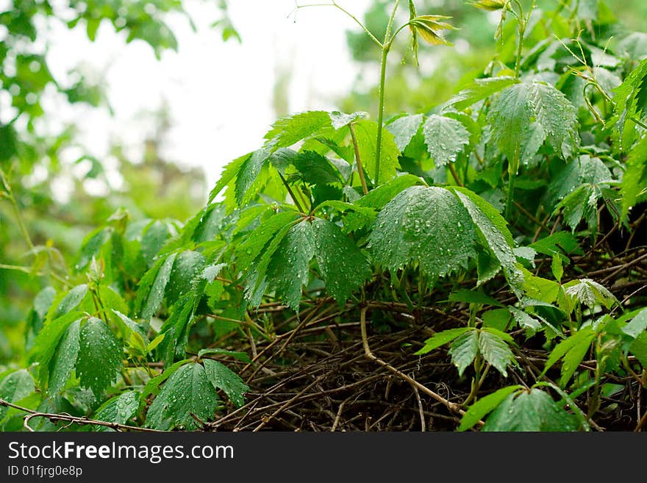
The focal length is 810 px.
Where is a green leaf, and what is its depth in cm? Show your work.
Location: (423, 232)
Edges: (372, 230), (475, 234)
Apparent span = √((475 − 372)² + (234 − 230)²) = 103 px
Physical span ≈ 7.7 cm
Distance from the camera = focal length × physical span / apparent span = 810 × 7.7 / 103 = 60.6 cm
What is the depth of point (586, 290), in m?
0.610
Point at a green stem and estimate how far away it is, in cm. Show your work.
Location: (381, 109)
Edges: (375, 186), (385, 45)
Apparent span = √((385 − 375)² + (186 − 45)²) = 141 px
Physical span ≈ 11.8 cm
Distance from the camera = focal length × physical span / apparent span = 810 × 11.8 / 141 = 67.8 cm
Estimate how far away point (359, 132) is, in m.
0.732
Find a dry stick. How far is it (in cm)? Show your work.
Location: (399, 373)
Edges: (359, 326), (483, 423)
Apparent span = √((483 − 359)² + (423 − 326)²) = 157 px
Physical span ≈ 12.6 cm
Distance from the camera = focal length × physical span / apparent span = 810 × 12.6 / 157 = 65.0 cm
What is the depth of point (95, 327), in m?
0.728
